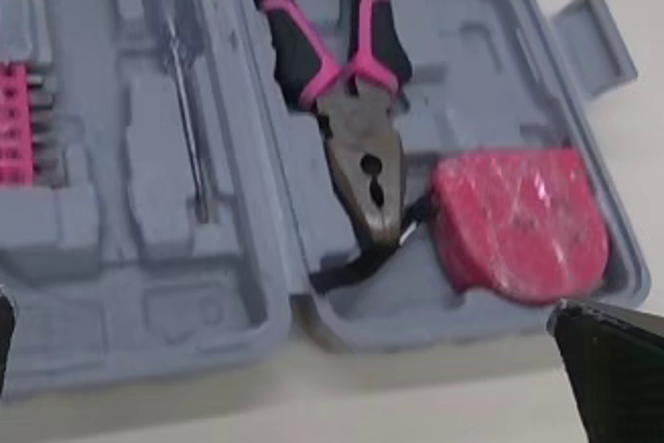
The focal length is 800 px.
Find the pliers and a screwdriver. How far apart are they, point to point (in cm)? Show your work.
Pliers: pixel (352, 98), depth: about 27.6 cm
Screwdriver: pixel (167, 1), depth: about 28.3 cm
Difference in the image plane: about 7.4 cm
Depth difference = 28.3 - 27.6 = 0.7 cm
Total distance = sqrt(difference in the image plane^2 + depth difference^2) = sqrt(7.4^2 + 0.7^2) = 7.4 cm
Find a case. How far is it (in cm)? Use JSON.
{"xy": [130, 291], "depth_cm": 24.2}
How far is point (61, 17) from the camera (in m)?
0.280
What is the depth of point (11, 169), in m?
0.241
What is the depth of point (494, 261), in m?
0.255
